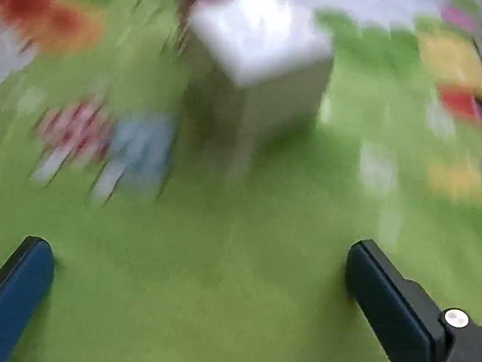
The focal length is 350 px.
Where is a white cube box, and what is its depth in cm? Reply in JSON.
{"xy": [263, 68], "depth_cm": 10.7}
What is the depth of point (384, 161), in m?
0.133
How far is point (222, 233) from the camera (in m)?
0.117
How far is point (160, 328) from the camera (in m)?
0.099
